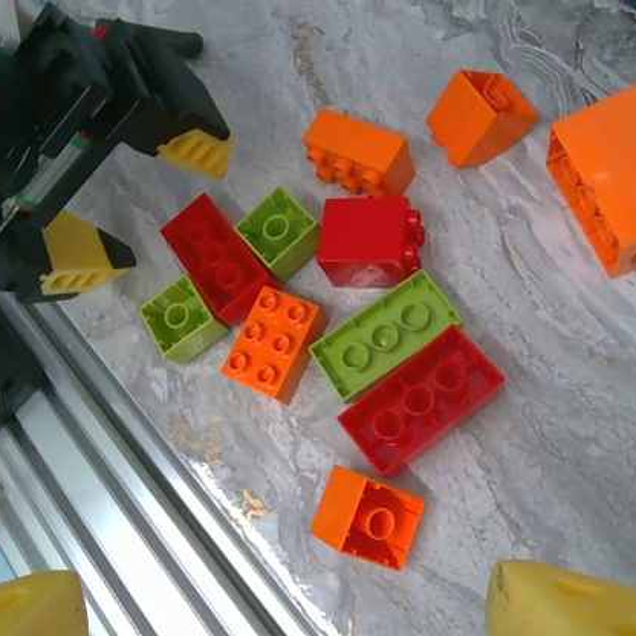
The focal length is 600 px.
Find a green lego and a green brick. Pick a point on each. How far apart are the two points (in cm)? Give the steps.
Green lego: at (279, 230), depth ≈ 29.9 cm
Green brick: at (366, 347), depth ≈ 27.5 cm
Offset across the image ≈ 7.2 cm
Depth offset = 29.9 − 27.5 = 2.4 cm
Distance = √(offset across the image² + depth offset²) = √(7.2² + 2.4²) = 7.6 cm
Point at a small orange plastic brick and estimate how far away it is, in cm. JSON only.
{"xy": [601, 167], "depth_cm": 23.5}
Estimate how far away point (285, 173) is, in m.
0.32
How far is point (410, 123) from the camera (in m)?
0.30
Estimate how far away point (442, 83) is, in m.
0.30
